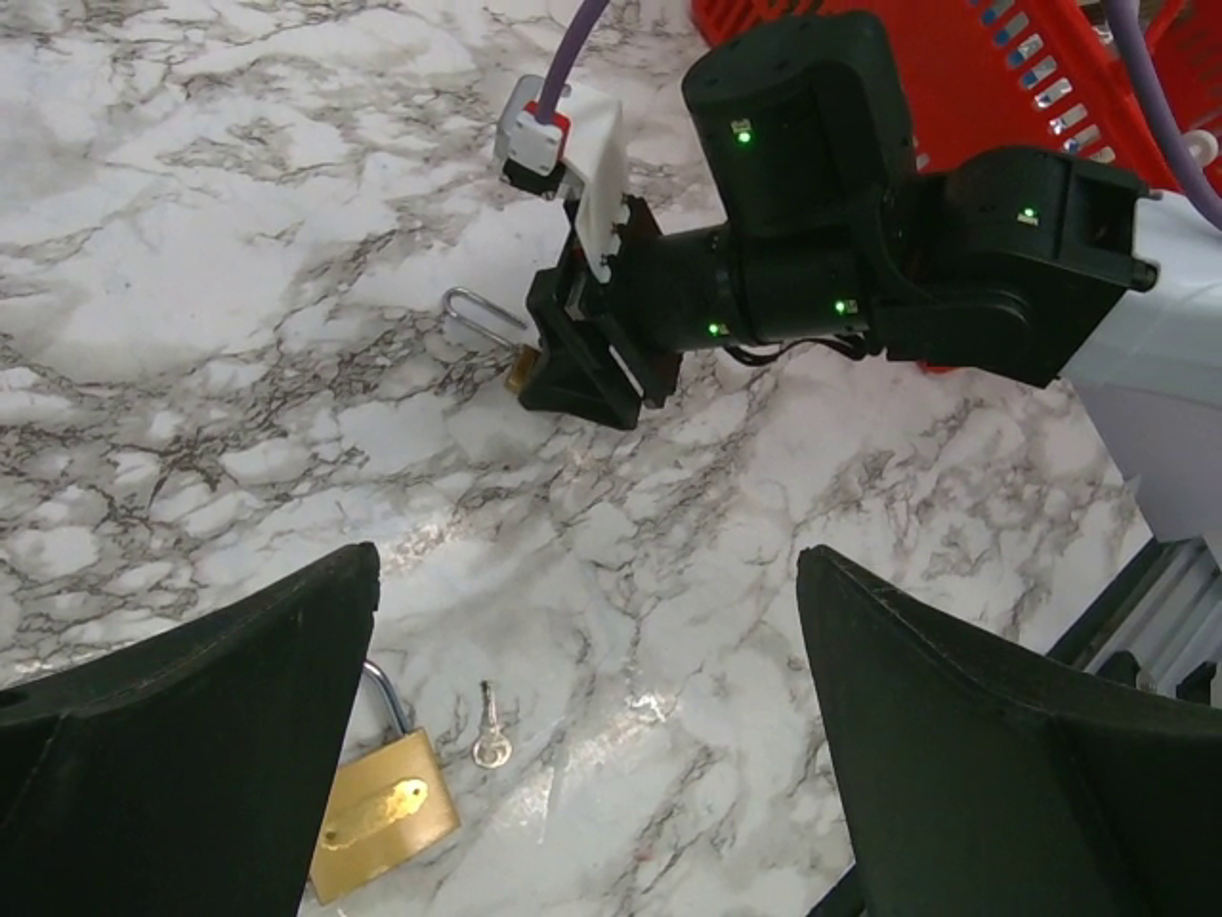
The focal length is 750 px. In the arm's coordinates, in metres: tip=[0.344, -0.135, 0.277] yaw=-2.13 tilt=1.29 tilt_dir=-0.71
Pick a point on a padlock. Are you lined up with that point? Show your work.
Padlock: pixel (392, 810)
Where the gripper would land if lowered vertically: (356, 678)
Gap right in the picture: about 0.020 m
Gap up in the picture: about -0.058 m
Picture right, in the arm's axes = (cos(yaw), sin(yaw)) = (cos(-2.13), sin(-2.13)) = (-0.531, -0.848)
Picture up, in the arm's axes = (-sin(yaw), cos(yaw)) = (0.848, -0.531)
Move = gap right * picture right + gap up * picture up = 0.020 * (-0.531, -0.848) + (-0.058) * (0.848, -0.531) = (-0.060, 0.014) m
New position = tip + move = (0.344, -0.135) + (-0.060, 0.014) = (0.284, -0.121) m
Length of the move = sqrt((-0.060)^2 + 0.014^2) = 0.062 m
Lined up (within 0.02 m)? 0.062 >= 0.02, so no
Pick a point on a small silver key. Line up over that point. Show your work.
Small silver key: pixel (493, 749)
Where the gripper would land if lowered vertically: (356, 678)
Gap right in the picture: about 0.072 m
Gap up in the picture: about -0.032 m
Picture right, in the arm's axes = (cos(yaw), sin(yaw)) = (cos(-2.13), sin(-2.13)) = (-0.531, -0.848)
Picture up, in the arm's axes = (-sin(yaw), cos(yaw)) = (0.848, -0.531)
Move = gap right * picture right + gap up * picture up = 0.072 * (-0.531, -0.848) + (-0.032) * (0.848, -0.531) = (-0.065, -0.044) m
New position = tip + move = (0.344, -0.135) + (-0.065, -0.044) = (0.279, -0.179) m
Length of the move = sqrt((-0.065)^2 + (-0.044)^2) = 0.078 m
Lined up before the move (within 0.02 m)? 0.078 >= 0.02, so no
